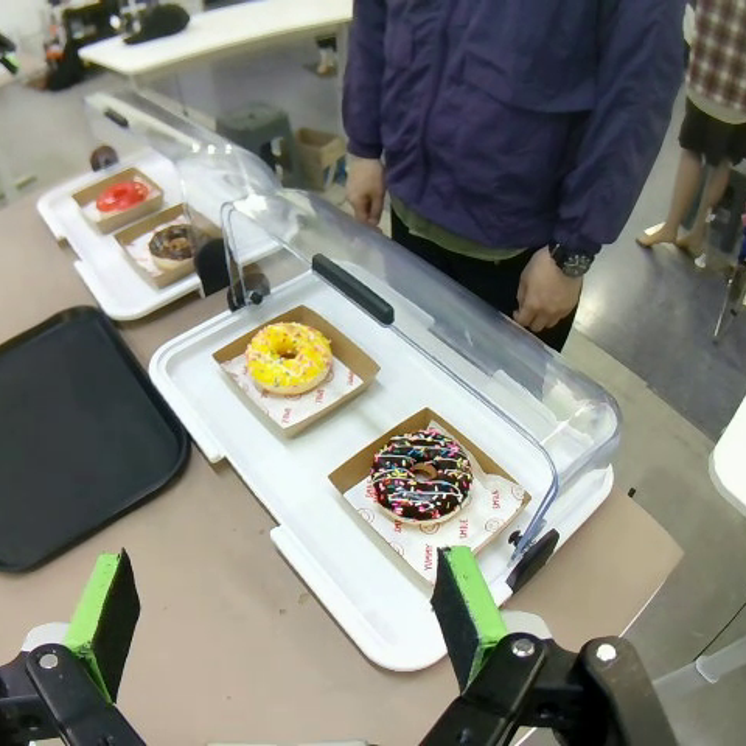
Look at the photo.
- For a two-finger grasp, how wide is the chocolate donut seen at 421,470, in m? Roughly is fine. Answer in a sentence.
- The chocolate donut seen at 421,470 has a width of 0.09 metres.
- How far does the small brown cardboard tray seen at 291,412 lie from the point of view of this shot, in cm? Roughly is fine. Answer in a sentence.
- The small brown cardboard tray seen at 291,412 has a depth from the camera of 59 centimetres.
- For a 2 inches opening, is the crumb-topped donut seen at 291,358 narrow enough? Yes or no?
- no
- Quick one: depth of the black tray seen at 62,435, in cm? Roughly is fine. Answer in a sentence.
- The camera is separated from the black tray seen at 62,435 by 60 centimetres.
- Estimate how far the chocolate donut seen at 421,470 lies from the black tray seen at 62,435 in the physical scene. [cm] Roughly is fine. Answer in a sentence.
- The vector from the black tray seen at 62,435 to the chocolate donut seen at 421,470 has a length of 40 centimetres.
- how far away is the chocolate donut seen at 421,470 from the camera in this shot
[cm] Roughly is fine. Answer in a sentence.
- The estimated depth of the chocolate donut seen at 421,470 from the camera is 50 centimetres.
